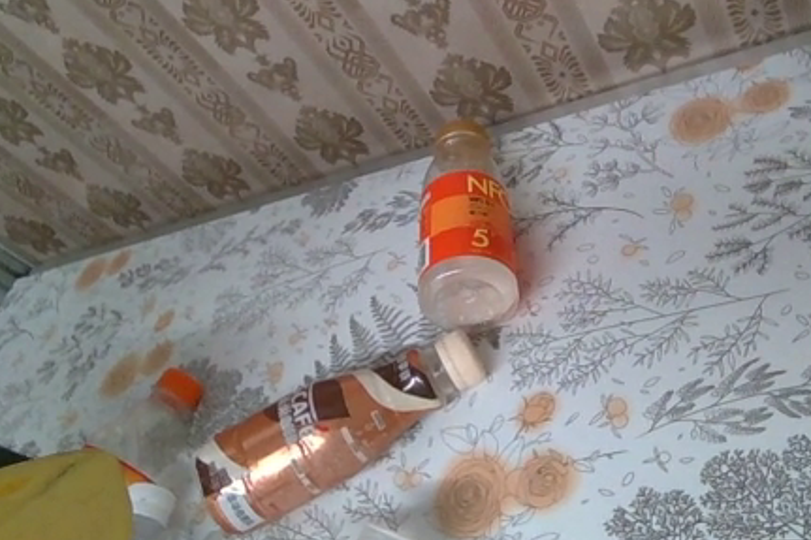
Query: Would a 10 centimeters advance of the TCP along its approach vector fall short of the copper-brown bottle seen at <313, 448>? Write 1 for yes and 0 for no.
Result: 1
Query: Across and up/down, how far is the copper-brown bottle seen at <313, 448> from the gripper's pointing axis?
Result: 3.5 inches to the left and 8.4 inches down.
